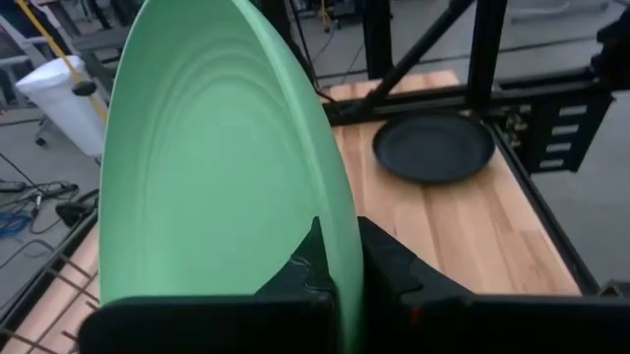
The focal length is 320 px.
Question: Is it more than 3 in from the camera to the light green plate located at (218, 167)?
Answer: Yes

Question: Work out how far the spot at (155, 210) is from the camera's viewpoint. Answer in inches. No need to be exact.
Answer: 8

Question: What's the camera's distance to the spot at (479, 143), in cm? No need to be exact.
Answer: 55

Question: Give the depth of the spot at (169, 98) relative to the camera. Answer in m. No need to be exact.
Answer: 0.19

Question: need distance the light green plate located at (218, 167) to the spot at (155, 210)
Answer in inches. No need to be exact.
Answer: 3

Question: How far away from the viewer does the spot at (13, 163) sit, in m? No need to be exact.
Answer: 2.53

